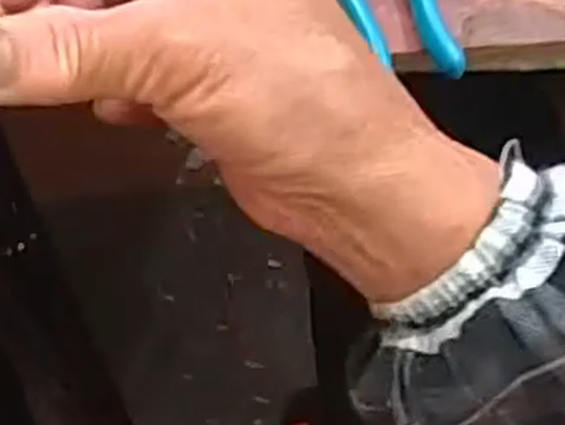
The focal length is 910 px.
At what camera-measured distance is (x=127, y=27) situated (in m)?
0.21

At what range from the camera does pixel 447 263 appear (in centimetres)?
23.2

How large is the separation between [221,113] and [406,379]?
8.7 centimetres

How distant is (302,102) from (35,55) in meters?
0.07

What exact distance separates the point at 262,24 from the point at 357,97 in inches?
1.16

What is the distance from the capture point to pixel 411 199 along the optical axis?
0.740ft

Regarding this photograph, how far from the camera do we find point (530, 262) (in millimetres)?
229

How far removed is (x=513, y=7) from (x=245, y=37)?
169 mm

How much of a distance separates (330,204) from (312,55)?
0.126 feet

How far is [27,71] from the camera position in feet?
0.70

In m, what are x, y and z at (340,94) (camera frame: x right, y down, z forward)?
(0.014, -0.029, 0.220)

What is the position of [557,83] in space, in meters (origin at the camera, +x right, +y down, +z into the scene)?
(0.337, -0.158, 1.106)

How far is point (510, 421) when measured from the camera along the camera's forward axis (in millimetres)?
229

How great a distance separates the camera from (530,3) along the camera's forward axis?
13.78 inches

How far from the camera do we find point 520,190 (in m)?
0.23

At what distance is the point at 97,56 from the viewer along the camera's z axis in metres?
0.21

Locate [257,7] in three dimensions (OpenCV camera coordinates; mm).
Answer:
(-6, -51, 223)
